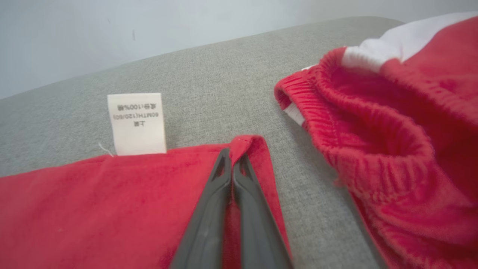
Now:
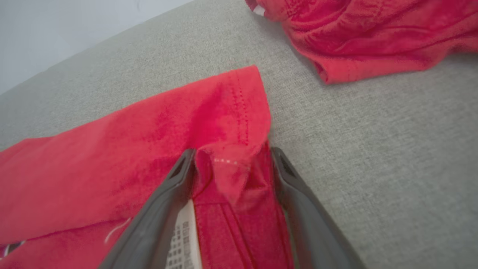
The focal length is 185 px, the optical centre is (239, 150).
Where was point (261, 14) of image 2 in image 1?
[297, 121]
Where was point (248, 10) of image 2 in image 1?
[277, 105]
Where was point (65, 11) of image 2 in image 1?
[40, 23]
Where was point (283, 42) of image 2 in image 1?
[340, 199]
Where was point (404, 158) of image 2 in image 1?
out of view
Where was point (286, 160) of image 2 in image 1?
moved
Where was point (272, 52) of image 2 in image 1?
[325, 221]
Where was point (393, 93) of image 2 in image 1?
out of view
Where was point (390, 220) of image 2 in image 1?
out of view
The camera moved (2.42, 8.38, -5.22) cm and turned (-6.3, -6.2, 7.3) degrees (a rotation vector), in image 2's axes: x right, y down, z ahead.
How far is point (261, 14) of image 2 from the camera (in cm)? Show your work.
In image 1: (297, 121)
Lens distortion: small
With the camera's turn undone = (297, 121) rotated by (6.3, 6.2, -7.3) degrees = (316, 89)
Shift in y = 89 - 14 = 75 px
Pixels from centre = 89 - 150 = -61 px
Depth = (focal length * move down - pixels from centre * move ahead) / shift = (185 * 8.38 - (-61) * (-5.22)) / 75 = (1550.3 - 318.42) / 75 = 1231.88 / 75 = 16.4 cm
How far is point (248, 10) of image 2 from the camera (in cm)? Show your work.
In image 1: (277, 105)
Lens distortion: small
With the camera's turn undone = (277, 105) rotated by (6.3, 6.2, -7.3) degrees = (292, 75)
Shift in y = 75 - 10 = 65 px
Pixels from centre = 75 - 150 = -75 px
Depth = (focal length * move down - pixels from centre * move ahead) / shift = (185 * 8.38 - (-75) * (-5.22)) / 65 = (1550.3 - 391.5) / 65 = 1158.8 / 65 = 17.8 cm
